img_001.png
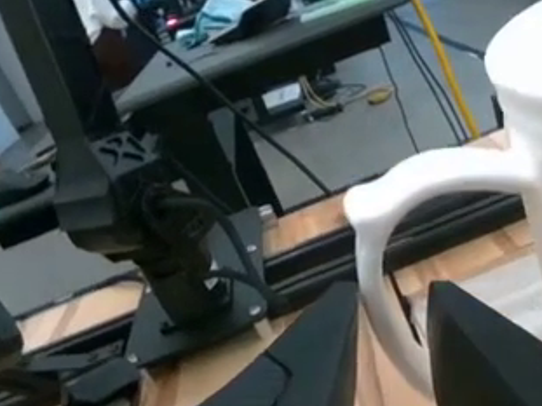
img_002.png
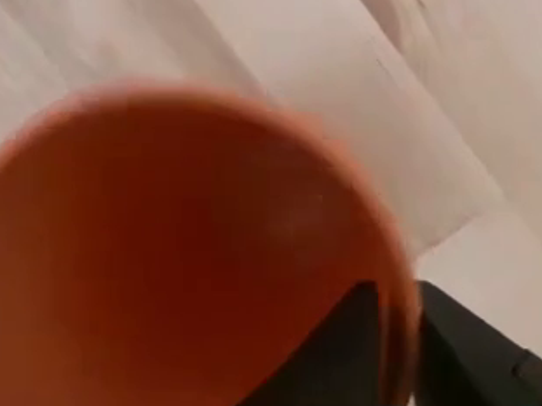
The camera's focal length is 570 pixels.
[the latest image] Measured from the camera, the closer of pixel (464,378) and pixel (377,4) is pixel (464,378).
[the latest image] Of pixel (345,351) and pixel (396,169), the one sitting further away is pixel (396,169).
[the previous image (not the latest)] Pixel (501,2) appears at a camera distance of 3.91 metres.
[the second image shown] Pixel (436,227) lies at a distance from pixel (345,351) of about 0.12 metres.
